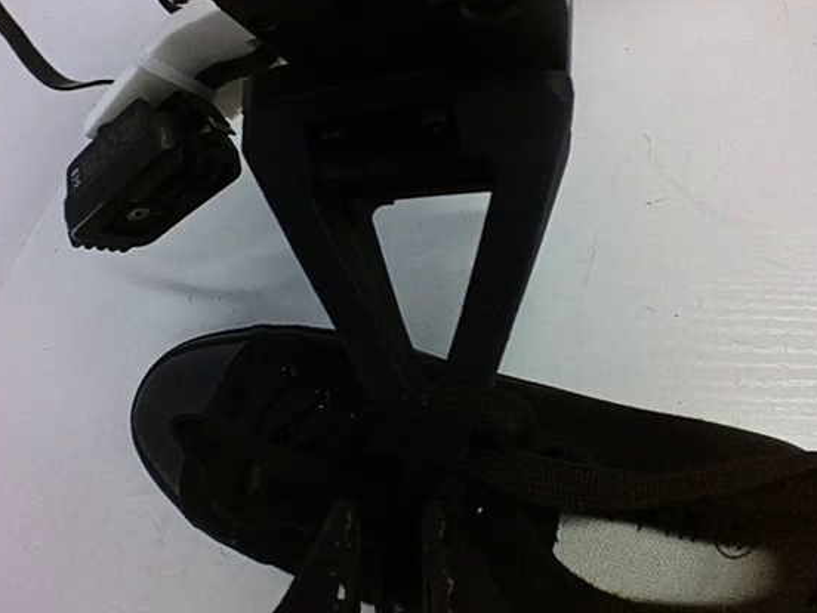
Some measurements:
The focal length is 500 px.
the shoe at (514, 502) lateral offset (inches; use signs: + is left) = -1.0
